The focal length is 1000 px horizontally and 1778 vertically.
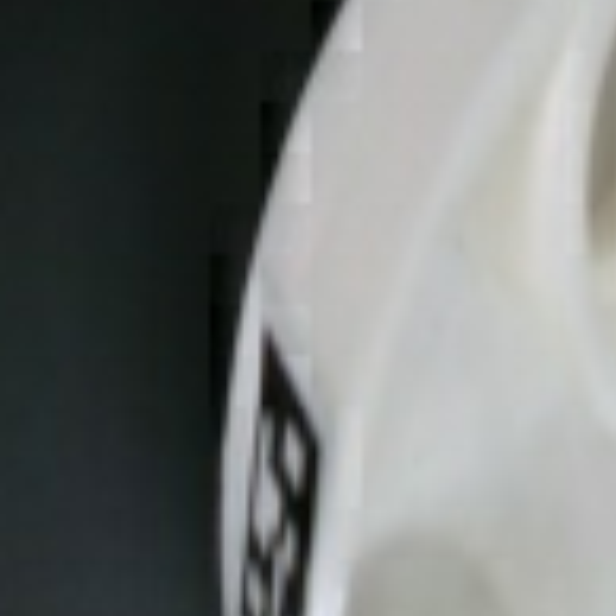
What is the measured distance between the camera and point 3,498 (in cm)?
12.2

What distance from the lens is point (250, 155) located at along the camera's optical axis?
12.6cm

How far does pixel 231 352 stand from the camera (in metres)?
0.129

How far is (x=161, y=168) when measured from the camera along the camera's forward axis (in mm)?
122

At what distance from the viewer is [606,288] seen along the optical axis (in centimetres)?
13.2

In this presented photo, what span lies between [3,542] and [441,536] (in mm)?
57

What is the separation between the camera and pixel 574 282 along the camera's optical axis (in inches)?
4.70

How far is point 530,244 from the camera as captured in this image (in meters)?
0.122

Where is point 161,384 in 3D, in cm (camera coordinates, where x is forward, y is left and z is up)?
(12.7, 1.9, -0.6)

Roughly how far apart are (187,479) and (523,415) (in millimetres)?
44

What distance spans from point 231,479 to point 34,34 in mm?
41

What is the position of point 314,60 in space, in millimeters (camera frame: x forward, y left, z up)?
(126, -1, 17)

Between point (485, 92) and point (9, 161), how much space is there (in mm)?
55

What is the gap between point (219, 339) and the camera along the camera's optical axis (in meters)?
0.128

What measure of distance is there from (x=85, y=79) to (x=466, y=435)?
0.055 m

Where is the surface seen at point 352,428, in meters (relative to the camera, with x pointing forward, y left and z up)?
(0.111, -0.005, -0.007)

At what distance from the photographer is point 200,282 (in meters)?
0.126
